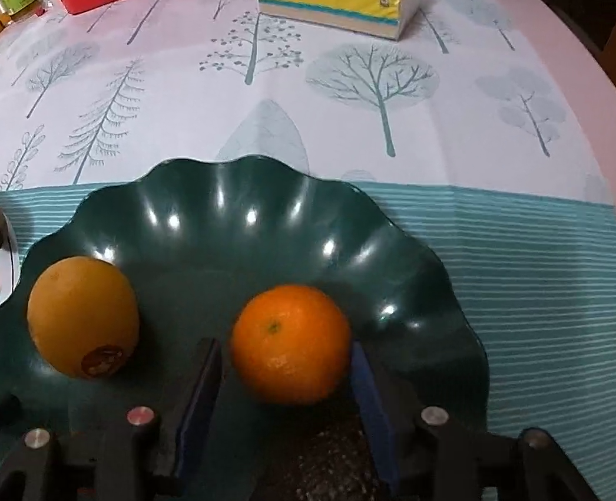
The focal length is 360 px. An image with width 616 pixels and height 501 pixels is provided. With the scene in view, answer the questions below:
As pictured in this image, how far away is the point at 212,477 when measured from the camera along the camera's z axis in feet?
0.410

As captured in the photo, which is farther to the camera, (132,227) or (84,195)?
(84,195)

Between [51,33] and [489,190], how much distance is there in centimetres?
55.6

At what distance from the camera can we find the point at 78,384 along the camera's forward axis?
0.469 ft

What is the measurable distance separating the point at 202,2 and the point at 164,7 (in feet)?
0.167

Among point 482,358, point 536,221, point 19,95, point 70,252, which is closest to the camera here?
point 482,358

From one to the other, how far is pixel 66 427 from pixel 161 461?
0.121m

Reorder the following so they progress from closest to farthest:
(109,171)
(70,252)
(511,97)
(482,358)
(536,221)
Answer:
(482,358), (70,252), (536,221), (109,171), (511,97)

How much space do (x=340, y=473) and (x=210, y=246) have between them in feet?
0.388

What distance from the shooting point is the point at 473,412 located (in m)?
0.118

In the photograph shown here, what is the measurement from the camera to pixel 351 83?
0.235m

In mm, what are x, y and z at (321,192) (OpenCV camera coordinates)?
(6, -26, 162)

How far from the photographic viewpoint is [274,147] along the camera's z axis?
0.209 m

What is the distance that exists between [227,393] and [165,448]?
7.7 centimetres

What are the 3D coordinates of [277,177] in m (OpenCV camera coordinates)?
(-0.014, -0.034, 0.167)

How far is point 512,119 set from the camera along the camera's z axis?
8.62 inches

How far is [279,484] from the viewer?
9.4 cm

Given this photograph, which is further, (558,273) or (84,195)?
(84,195)

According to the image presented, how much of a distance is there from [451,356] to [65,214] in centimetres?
23.4

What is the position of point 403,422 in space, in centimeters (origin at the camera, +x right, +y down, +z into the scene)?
(2.3, 4.1, 7.7)

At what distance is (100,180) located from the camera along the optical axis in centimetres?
20.6

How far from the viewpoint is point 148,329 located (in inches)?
6.12

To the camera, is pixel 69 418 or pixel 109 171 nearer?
pixel 69 418
